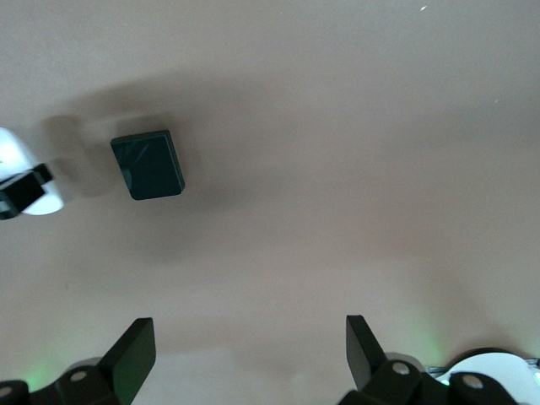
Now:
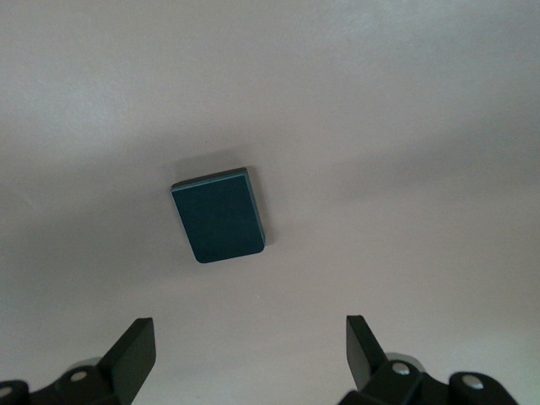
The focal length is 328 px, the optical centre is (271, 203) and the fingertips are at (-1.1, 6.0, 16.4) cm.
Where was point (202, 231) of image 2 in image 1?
[134, 176]
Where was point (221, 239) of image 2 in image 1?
[149, 183]
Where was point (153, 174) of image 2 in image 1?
[96, 129]
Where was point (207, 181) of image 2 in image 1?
[137, 138]
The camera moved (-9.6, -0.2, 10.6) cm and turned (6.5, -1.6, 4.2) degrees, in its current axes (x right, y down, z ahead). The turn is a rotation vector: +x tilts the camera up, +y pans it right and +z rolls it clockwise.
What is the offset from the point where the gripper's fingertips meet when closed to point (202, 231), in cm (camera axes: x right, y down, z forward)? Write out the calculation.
In image 1: (134, 176)
Lens distortion: small
With the camera's turn undone = (134, 176) rotated by (-6.5, 1.6, -4.2) degrees = (145, 223)
Disparity in x = 145 - 202 = -57 px
Pixels from centre = 145 - 271 = -126 px
Depth = (focal length * move right - pixels from centre * move ahead) / disparity = (328 * (-9.6) - (-126) * 10.6) / (-57) = (-3148.8 - (-1335.6)) / (-57) = -1813.2 / (-57) = 31.8 cm
Right of the camera = (x - centre x) * depth / focal length = (202 - 271) * 31.8 / 328 = -6.7 cm
Down from the camera = (y - centre y) * depth / focal length = (231 - 203) * 31.8 / 328 = 2.7 cm
Offset = (right, down, depth) - fingertips = (-6.7, 2.7, 31.8) - (-1.1, 6.0, 16.4) = (-5.6, -3.3, 15.4) cm
Would closing now pinch that exact spot? no
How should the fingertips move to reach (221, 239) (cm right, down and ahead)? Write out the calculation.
In image 1: (149, 183)
Lens distortion: small
With the camera's turn undone = (149, 183) rotated by (-6.5, 1.6, -4.2) degrees = (159, 229)
Disparity in x = 159 - 221 = -62 px
Pixels from centre = 159 - 271 = -112 px
Depth = (focal length * move right - pixels from centre * move ahead) / disparity = (328 * (-9.6) - (-112) * 10.6) / (-62) = (-3148.8 - (-1187.2)) / (-62) = -1961.6 / (-62) = 31.6 cm
Right of the camera = (x - centre x) * depth / focal length = (221 - 271) * 31.6 / 328 = -4.8 cm
Down from the camera = (y - centre y) * depth / focal length = (239 - 203) * 31.6 / 328 = 3.5 cm
Offset = (right, down, depth) - fingertips = (-4.8, 3.5, 31.6) - (-1.1, 6.0, 16.4) = (-3.7, -2.5, 15.2) cm
Would closing now pinch that exact spot? no
